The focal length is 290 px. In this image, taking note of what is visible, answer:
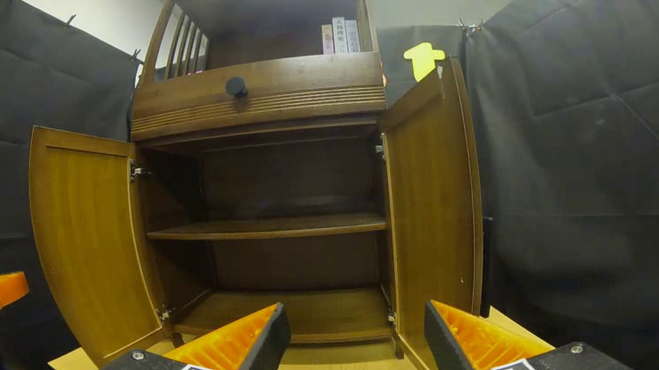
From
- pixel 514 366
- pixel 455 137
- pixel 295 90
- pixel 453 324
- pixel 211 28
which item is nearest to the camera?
pixel 514 366

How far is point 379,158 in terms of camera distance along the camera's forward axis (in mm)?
497

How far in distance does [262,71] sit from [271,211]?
1.380 ft

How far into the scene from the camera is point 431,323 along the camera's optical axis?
12.2 cm

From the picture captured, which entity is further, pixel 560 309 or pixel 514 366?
pixel 560 309

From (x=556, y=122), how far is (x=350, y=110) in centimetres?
63.7

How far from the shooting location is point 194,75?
1.457ft

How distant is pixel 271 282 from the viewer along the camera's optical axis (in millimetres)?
763

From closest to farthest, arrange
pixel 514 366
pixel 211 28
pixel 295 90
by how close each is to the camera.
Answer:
pixel 514 366 → pixel 295 90 → pixel 211 28

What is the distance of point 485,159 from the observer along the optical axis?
0.932m

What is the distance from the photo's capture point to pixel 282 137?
0.561m

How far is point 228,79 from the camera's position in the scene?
418mm

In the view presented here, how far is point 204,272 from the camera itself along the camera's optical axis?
2.270 feet

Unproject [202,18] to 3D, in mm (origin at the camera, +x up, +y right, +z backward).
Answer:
(538, -381, -622)

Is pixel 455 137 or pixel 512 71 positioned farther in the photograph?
pixel 512 71

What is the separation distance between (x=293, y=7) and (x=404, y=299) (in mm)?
844

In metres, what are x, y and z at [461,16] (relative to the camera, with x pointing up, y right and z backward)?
(0.945, 0.625, -1.043)

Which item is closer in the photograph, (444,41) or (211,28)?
(211,28)

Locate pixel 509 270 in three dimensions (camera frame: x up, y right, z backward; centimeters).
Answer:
(-34.0, 60.5, -78.4)

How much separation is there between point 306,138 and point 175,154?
0.313m

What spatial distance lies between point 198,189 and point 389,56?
95.3cm

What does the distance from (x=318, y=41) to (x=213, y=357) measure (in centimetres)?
84.7

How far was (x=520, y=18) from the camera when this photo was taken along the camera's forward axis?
0.659 meters
